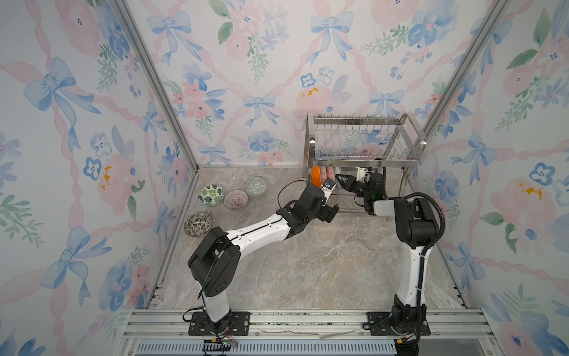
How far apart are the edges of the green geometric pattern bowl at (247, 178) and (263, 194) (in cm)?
11.4
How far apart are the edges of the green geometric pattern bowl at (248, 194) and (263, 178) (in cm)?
10.8
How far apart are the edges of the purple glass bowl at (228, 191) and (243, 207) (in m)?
0.105
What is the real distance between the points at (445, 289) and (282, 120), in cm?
96.2
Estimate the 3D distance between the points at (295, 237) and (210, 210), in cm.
42.8
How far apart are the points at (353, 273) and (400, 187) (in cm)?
38.9
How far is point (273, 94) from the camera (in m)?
0.958
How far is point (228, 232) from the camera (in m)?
0.503
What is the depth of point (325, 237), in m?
0.966
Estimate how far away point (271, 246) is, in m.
0.931
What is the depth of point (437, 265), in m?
0.892
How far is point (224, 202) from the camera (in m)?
1.014
